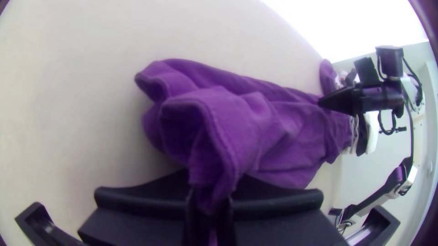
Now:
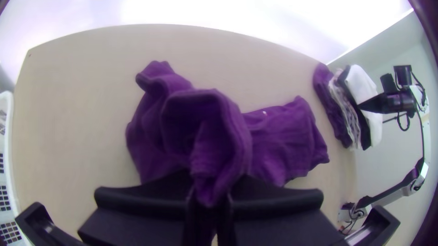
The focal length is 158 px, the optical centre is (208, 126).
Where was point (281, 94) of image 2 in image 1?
[297, 75]
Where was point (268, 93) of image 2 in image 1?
[286, 68]
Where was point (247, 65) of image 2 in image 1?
[266, 29]
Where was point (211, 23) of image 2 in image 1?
out of view
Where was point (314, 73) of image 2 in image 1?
[320, 66]
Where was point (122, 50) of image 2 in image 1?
out of view
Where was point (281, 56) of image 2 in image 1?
[295, 37]
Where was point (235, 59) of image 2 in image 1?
[254, 18]
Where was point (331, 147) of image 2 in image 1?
hidden
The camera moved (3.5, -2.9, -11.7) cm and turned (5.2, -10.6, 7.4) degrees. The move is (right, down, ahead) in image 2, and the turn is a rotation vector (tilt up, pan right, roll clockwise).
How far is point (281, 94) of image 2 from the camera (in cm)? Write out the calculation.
In image 1: (297, 75)
Lens distortion: too large to triangulate
Depth by eye ~ 37.2 cm
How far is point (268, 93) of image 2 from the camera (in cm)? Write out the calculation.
In image 1: (286, 68)
Lens distortion: too large to triangulate
Depth by eye ~ 35.2 cm
